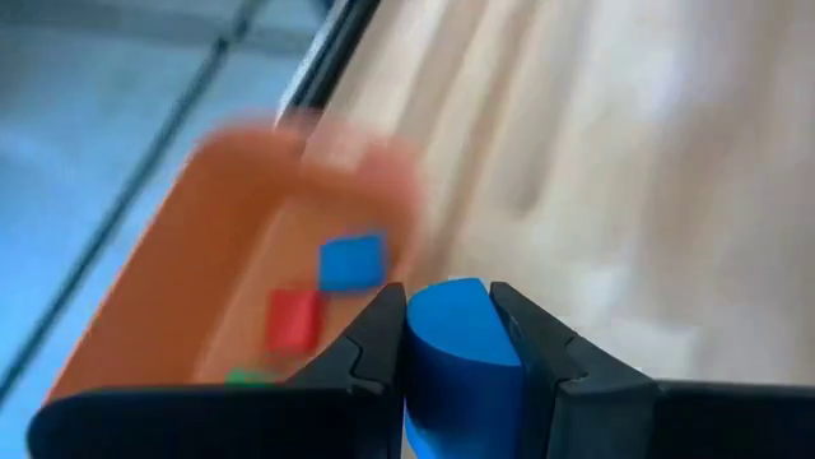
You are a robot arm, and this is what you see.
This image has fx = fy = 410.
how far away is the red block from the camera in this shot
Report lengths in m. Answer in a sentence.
It's about 0.245 meters away.
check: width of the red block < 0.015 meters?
no
